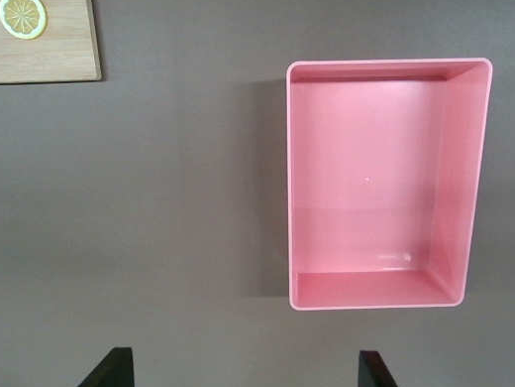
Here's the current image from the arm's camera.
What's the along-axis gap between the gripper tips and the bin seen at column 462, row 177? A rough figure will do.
355 mm
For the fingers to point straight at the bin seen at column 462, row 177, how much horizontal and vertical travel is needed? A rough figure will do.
Right 264 mm, up 73 mm
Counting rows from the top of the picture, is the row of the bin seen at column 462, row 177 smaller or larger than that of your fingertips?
Smaller
